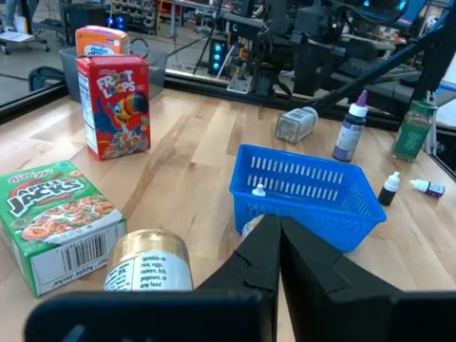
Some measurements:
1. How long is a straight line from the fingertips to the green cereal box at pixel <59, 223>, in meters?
0.224
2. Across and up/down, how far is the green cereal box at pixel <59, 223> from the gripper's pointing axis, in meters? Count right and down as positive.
[-0.170, 0.070]
